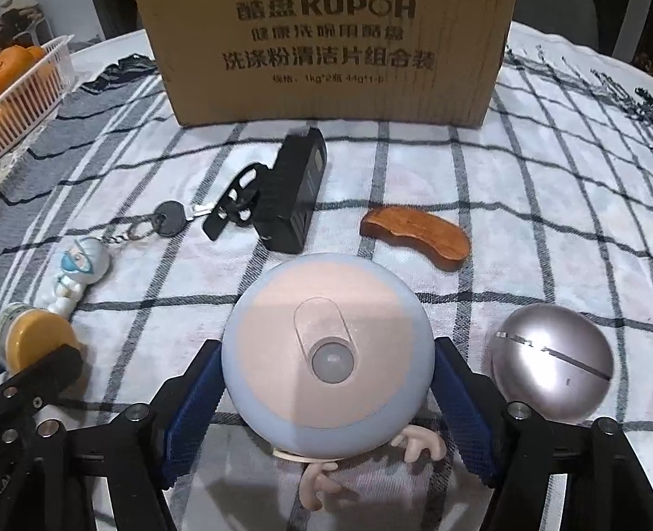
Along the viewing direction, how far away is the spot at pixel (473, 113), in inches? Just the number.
8
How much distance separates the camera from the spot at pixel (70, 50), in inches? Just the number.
39
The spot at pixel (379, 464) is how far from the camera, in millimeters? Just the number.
116
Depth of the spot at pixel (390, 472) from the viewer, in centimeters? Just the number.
11
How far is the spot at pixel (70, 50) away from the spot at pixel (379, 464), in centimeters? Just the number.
187
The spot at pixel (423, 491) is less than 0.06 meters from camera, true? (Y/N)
N
